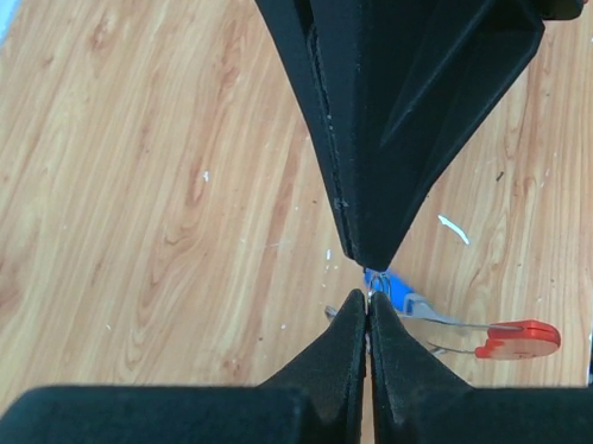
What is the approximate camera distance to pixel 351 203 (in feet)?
0.43

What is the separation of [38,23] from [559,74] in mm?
617

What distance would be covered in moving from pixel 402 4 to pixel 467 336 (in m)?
0.31

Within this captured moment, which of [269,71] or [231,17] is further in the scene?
[231,17]

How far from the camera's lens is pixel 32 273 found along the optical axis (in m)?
0.55

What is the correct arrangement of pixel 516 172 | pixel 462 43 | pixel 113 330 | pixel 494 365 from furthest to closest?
pixel 113 330, pixel 516 172, pixel 494 365, pixel 462 43

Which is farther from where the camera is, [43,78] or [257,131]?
[43,78]

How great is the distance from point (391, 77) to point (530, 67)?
1.193 feet

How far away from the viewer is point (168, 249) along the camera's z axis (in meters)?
0.50

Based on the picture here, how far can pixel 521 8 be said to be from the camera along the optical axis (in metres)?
0.12

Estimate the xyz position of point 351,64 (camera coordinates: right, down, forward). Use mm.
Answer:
(12, -34, 110)

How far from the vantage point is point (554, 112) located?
15.64 inches

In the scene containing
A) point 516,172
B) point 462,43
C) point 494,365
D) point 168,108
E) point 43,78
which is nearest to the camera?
point 462,43

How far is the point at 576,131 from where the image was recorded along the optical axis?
1.262 ft

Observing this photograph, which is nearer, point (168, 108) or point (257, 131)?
point (257, 131)

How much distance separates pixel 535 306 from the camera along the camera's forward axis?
356 millimetres

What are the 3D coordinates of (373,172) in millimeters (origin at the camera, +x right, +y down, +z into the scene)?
(19, -12, 125)

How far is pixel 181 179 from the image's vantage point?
52.1 cm

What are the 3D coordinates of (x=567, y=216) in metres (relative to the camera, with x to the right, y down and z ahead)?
(0.207, -0.004, 0.367)

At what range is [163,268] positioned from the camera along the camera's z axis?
494 millimetres

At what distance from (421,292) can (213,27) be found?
0.37 m

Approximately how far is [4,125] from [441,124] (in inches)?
25.15

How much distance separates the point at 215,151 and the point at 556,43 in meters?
0.33
